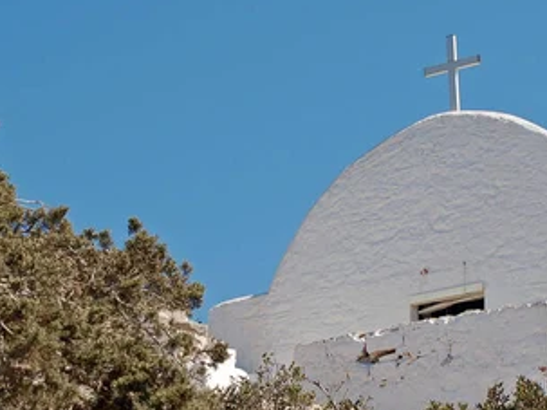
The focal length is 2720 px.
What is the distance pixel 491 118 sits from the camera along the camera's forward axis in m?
36.3

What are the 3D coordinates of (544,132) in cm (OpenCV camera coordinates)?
(354, -94, 3550)

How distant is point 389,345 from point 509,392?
274 centimetres

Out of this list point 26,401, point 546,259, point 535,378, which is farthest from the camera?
point 546,259

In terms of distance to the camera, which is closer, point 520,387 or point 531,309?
point 520,387

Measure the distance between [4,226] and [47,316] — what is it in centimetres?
128

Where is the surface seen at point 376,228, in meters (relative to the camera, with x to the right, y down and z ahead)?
(1.40, 0.32, 37.07)

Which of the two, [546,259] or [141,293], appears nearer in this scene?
[141,293]

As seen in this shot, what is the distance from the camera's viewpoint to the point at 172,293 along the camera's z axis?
24.5 m

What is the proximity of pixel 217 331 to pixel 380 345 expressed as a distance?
7.89 meters

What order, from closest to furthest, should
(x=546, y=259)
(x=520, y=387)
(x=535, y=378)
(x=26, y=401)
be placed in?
(x=26, y=401) → (x=520, y=387) → (x=535, y=378) → (x=546, y=259)

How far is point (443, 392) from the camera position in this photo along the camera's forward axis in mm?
29308

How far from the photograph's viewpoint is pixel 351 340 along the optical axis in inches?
1232

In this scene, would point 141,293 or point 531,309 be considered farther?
point 531,309

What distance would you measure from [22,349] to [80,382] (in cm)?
126

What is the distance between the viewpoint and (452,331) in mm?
29849

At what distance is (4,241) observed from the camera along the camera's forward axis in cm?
1758

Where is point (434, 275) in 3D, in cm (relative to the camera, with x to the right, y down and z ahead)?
(210, 92, 3555)

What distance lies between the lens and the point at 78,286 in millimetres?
21456

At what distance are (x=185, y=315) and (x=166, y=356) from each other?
23.7ft

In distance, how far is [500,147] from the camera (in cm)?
3585

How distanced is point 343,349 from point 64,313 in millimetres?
13435

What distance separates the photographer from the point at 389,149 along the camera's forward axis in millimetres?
37780
